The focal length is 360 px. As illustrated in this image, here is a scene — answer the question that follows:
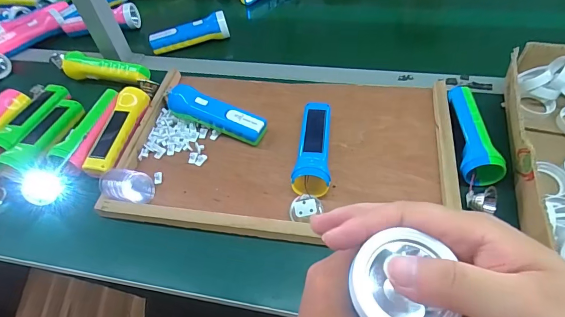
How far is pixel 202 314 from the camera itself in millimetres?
1037

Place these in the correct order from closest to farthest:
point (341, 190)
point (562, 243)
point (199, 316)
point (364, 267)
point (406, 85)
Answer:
1. point (364, 267)
2. point (562, 243)
3. point (341, 190)
4. point (406, 85)
5. point (199, 316)

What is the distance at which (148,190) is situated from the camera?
20.13 inches

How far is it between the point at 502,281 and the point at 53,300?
963 mm

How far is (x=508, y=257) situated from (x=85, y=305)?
2.940ft

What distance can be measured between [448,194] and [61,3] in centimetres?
91.7

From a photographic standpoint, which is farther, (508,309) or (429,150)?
(429,150)

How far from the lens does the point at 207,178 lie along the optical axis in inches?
20.57

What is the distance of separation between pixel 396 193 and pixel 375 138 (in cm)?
10.0

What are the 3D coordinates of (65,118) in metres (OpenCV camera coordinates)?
(-0.360, -0.067, 0.598)

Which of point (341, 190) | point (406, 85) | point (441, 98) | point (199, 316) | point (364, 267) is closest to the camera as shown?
point (364, 267)

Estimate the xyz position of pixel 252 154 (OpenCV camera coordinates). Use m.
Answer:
(-0.045, -0.006, 0.539)

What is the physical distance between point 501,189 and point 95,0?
2.324 feet

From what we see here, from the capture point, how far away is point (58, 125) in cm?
58.2

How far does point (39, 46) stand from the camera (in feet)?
2.590

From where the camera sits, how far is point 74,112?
61.5cm

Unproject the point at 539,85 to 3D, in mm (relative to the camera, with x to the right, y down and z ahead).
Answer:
(378, -107, 529)

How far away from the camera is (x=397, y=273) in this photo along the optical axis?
0.168 meters

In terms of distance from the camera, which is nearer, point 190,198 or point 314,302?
point 314,302

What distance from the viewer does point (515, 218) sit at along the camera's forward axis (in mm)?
453

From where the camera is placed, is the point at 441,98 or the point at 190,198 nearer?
the point at 190,198

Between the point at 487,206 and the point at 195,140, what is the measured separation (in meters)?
0.427

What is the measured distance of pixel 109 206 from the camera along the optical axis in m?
0.496
